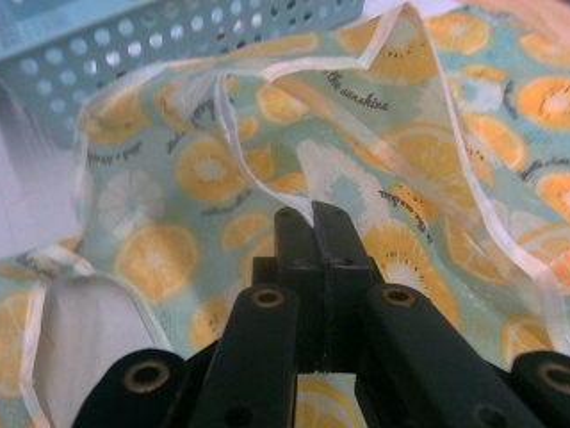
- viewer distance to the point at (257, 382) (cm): 5.2
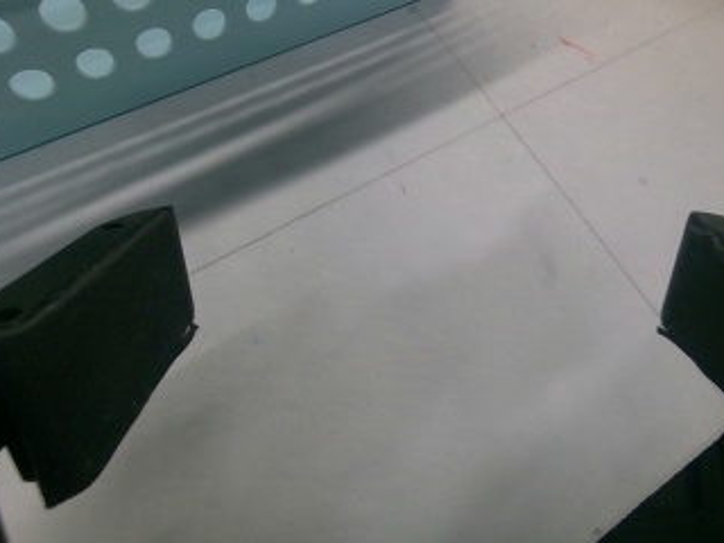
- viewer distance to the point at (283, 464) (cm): 11.7
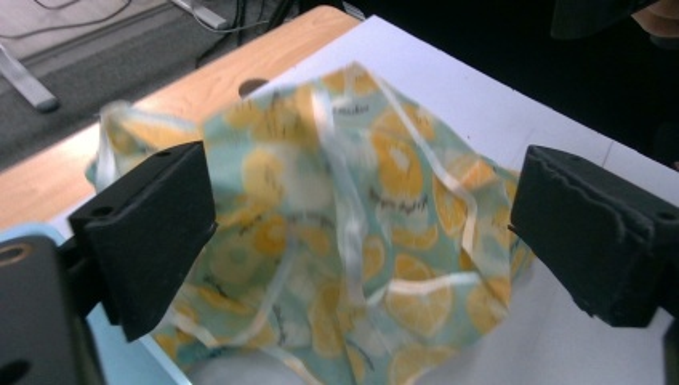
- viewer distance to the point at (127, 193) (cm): 6.9
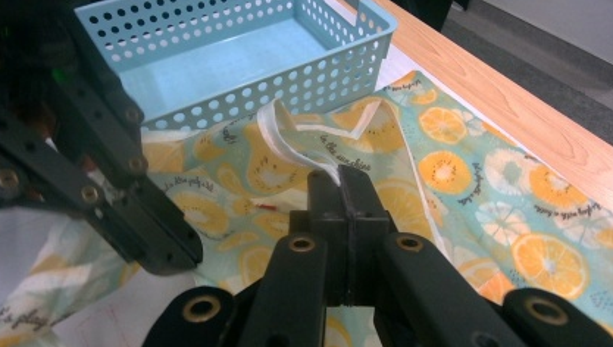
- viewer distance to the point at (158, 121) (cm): 24.9
